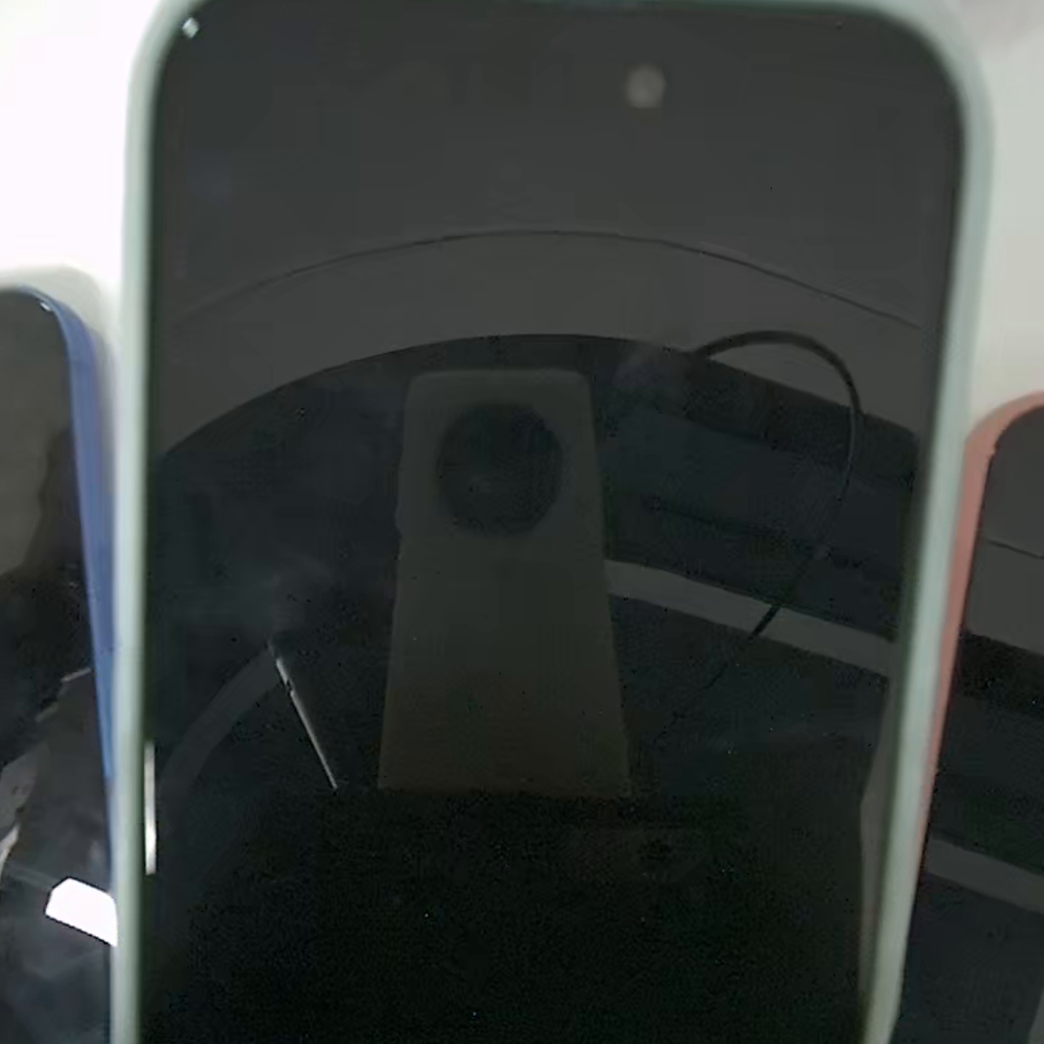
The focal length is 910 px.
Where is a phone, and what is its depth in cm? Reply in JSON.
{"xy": [547, 368], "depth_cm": 7.9}
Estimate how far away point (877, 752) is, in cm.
8.2
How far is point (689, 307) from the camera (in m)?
0.078
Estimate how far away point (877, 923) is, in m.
0.083
